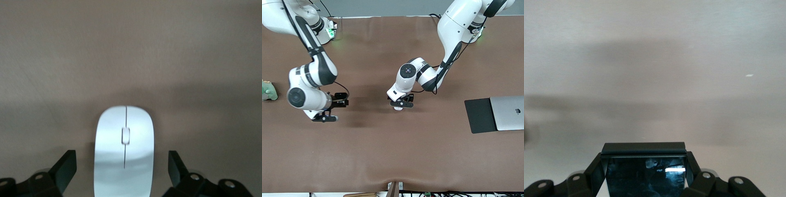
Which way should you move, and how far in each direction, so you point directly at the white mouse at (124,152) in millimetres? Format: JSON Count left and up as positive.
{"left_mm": -3, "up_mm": 16}

